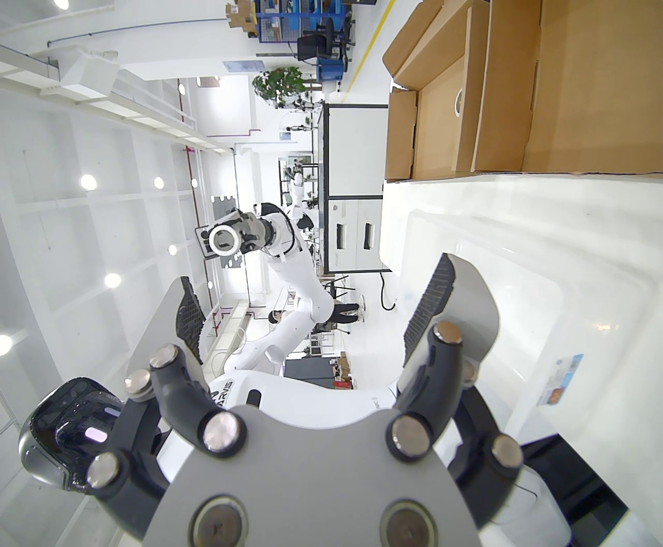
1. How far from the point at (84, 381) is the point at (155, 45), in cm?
They're about 462.5 cm apart.
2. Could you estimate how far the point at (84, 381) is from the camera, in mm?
I'd estimate 486 mm.
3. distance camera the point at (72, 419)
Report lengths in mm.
Approximately 416 mm.
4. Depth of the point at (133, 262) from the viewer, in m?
4.527 m from the camera.
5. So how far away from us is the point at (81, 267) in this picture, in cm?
Around 355.7 cm.
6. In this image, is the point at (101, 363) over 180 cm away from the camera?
yes
